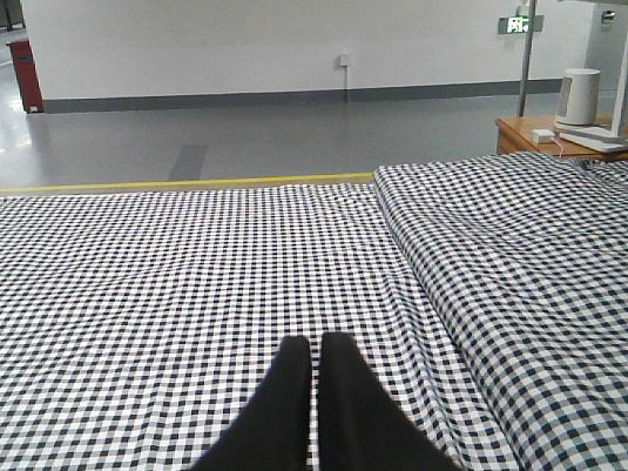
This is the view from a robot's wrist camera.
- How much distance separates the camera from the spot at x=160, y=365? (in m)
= 0.845
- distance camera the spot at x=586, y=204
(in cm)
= 113.5
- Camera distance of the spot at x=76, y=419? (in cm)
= 74.7
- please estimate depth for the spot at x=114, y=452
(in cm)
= 69.3
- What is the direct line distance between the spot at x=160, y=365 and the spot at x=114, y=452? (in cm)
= 16.7
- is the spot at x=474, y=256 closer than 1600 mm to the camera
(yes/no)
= Yes.
